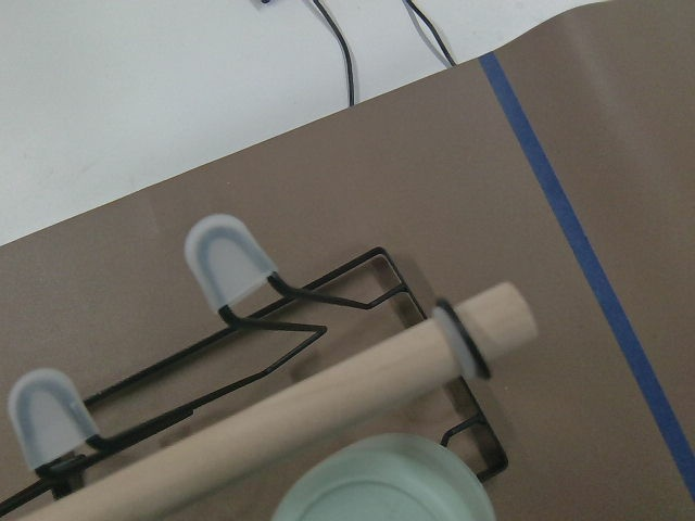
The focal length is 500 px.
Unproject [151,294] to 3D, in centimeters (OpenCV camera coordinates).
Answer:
(-12.1, 2.0, 31.2)

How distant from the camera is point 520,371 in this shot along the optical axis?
273mm

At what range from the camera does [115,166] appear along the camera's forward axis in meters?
0.451

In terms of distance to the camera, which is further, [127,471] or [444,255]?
[444,255]

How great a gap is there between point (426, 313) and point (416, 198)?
0.226 ft

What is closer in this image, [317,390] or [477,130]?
[317,390]

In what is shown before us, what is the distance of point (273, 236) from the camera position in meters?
0.308

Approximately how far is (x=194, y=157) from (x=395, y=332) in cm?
25.9

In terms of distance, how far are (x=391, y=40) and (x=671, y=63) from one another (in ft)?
0.737

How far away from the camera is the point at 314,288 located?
0.967 ft

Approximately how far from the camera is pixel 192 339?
0.994ft

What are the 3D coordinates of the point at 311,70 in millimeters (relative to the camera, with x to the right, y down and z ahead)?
(-32, -170, 445)

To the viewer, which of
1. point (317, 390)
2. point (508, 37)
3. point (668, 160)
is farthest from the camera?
point (508, 37)

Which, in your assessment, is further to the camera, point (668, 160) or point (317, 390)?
point (668, 160)

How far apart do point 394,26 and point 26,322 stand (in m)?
0.369

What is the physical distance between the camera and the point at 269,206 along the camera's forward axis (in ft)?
1.026

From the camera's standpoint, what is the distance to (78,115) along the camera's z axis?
0.467 metres

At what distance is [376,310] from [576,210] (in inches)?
5.00

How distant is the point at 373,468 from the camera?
13.1cm

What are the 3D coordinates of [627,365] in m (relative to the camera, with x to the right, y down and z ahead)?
(0.148, 0.054, 0.266)

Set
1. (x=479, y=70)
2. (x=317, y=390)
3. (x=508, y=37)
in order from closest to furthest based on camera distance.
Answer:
(x=317, y=390)
(x=479, y=70)
(x=508, y=37)

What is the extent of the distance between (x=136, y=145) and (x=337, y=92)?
0.610 ft

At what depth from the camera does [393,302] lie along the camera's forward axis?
0.952 ft
